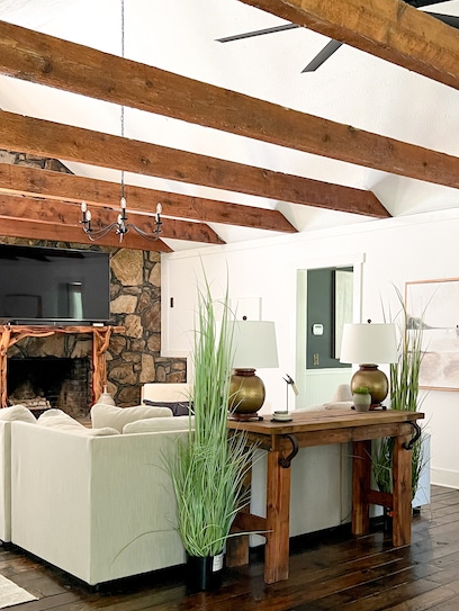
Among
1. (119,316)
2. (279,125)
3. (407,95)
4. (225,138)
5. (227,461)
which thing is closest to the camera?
(227,461)

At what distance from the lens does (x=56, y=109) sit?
7879mm

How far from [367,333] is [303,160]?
2.70 metres

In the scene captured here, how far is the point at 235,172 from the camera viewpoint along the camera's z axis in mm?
5866

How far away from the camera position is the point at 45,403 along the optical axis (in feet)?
27.8

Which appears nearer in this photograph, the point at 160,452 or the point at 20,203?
the point at 160,452

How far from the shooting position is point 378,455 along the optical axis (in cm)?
468

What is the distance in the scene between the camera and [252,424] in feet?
12.4

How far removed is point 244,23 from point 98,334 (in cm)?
459

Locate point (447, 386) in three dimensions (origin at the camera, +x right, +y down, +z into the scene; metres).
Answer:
(1.87, 0.69, 6.05)

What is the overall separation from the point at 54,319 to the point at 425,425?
15.1 ft

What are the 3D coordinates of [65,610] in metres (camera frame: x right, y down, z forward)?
(-0.75, 1.39, 3.22)

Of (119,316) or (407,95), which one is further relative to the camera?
(119,316)

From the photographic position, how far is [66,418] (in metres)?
4.12

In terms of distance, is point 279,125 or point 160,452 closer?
point 160,452

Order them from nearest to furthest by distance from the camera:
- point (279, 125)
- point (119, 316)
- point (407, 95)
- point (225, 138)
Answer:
point (279, 125) → point (407, 95) → point (225, 138) → point (119, 316)

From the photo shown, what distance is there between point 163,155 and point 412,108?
190cm

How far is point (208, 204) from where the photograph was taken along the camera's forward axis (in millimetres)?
7310

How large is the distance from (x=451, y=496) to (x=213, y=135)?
3876 millimetres

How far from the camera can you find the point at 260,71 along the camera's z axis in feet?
18.6

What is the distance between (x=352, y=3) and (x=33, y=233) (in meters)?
6.30

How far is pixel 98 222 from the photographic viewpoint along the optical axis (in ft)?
26.6

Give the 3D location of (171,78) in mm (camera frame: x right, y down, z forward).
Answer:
(-313, -1236, 4010)
